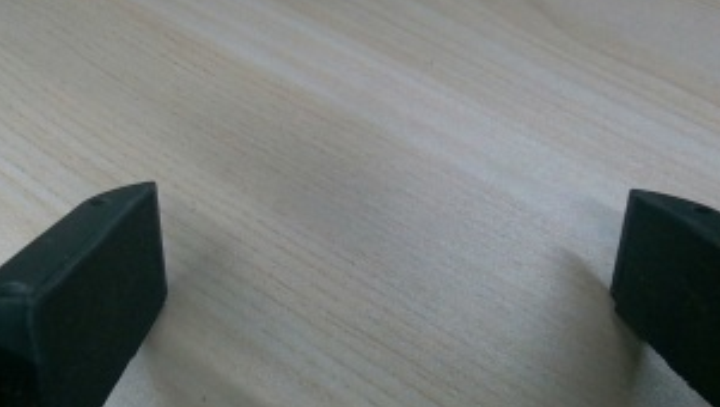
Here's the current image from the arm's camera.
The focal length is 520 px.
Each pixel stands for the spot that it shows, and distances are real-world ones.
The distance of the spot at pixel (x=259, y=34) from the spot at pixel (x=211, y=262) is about 0.067 m.
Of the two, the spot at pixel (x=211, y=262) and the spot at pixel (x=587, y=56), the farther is the spot at pixel (x=587, y=56).
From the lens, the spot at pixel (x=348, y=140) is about 0.128 m away.
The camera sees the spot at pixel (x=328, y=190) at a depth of 0.122 m.
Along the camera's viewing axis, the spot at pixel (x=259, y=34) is 0.142 m out.
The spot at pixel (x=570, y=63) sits 0.141 m from the camera.
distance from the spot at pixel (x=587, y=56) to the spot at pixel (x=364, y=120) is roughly 0.065 m
